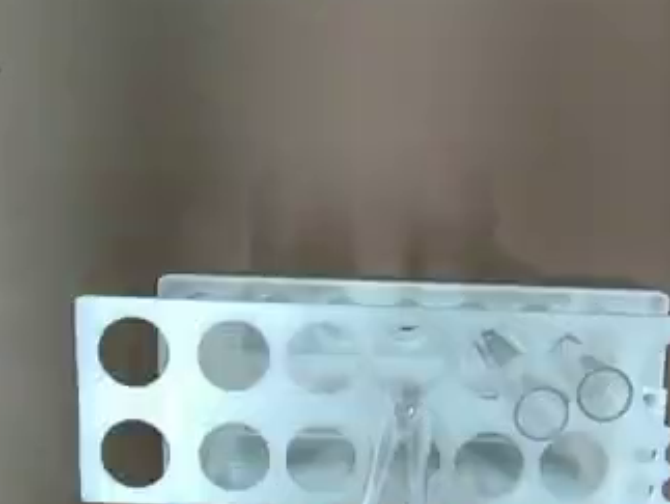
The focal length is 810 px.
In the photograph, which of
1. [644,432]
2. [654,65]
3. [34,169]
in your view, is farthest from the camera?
[34,169]

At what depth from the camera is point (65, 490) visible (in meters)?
0.372

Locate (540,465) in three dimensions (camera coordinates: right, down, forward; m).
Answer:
(0.068, 0.071, 0.257)

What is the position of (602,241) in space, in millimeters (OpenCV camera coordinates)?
(117, -5, 345)

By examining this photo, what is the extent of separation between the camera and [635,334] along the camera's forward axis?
0.822 ft

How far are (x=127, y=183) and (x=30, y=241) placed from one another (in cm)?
5.0

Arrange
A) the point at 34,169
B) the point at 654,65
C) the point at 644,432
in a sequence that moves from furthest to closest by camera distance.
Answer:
the point at 34,169 > the point at 654,65 > the point at 644,432

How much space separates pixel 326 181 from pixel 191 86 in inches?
2.69

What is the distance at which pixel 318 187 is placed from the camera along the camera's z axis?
13.98 inches

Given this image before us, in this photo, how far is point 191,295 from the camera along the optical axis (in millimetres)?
356

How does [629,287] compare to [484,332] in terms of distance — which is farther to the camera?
[629,287]

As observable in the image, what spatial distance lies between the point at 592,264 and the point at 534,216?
33 mm

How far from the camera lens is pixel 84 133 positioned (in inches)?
14.28

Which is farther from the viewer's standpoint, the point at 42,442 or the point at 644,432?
the point at 42,442

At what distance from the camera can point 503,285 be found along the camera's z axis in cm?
35.0

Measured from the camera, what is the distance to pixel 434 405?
0.257m

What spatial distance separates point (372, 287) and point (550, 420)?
0.393ft

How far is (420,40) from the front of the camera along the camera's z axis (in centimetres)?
34.8

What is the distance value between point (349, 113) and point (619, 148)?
11.7cm

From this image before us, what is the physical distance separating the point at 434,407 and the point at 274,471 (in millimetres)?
57

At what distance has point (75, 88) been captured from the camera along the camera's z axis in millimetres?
362

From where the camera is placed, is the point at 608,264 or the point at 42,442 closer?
the point at 608,264

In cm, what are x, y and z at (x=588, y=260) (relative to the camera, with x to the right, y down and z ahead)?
(11.1, 0.3, 34.6)
